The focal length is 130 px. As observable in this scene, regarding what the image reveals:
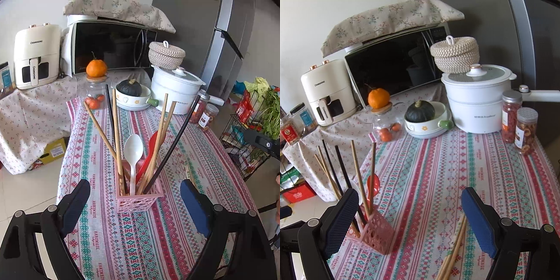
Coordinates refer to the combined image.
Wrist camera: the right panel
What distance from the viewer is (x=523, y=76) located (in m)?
0.522

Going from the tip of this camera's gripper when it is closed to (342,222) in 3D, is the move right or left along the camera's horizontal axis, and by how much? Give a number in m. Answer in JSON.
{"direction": "left", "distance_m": 0.040}

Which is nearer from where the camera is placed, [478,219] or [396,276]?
[478,219]

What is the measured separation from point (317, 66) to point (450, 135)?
2.833ft

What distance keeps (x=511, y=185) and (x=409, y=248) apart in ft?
0.890

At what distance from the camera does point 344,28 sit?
451 mm

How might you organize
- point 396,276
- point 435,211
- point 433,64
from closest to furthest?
point 396,276 < point 435,211 < point 433,64

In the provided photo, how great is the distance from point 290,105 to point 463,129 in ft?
3.452

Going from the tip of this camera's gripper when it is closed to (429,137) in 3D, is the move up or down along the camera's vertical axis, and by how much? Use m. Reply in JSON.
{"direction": "up", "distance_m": 0.048}

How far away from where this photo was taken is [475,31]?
0.649 metres

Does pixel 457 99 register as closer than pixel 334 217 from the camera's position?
No

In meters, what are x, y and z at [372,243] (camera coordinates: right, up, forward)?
(-0.084, -0.188, 0.237)

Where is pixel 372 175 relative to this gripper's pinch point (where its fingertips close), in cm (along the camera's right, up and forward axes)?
(-7.0, -1.8, 11.8)

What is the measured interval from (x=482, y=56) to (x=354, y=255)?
95.7 cm

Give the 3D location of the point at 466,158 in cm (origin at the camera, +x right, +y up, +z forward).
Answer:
(13.3, -5.3, 44.2)

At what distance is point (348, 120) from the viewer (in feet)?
2.341

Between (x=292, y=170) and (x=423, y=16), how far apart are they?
1.070m

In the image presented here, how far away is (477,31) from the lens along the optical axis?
63.4 cm

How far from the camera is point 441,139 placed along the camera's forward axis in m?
0.546

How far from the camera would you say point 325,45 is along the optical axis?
437 millimetres

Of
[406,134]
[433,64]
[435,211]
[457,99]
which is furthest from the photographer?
[433,64]

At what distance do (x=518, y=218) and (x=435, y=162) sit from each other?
0.279 meters

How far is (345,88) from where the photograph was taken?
0.681 metres

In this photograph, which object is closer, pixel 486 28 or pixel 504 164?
pixel 504 164

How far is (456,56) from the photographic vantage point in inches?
17.85

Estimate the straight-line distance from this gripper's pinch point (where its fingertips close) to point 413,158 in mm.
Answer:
375

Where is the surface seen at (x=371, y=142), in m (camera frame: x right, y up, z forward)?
(-0.253, -0.010, 0.798)
